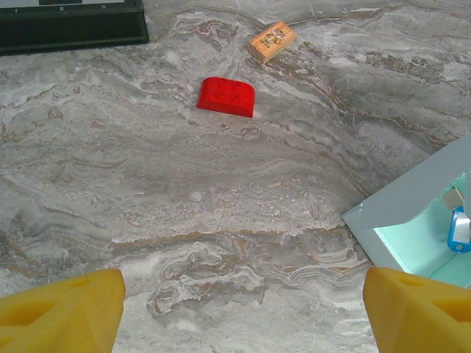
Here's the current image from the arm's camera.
**Compared with the red block located at 221,95, does the small wooden block located at 275,40 have more room between it and the photo's bottom edge?**
yes

**With y measured downward from the top of the image, whose center has the lower y number, the red block located at 221,95 or the small wooden block located at 275,40?**
the small wooden block

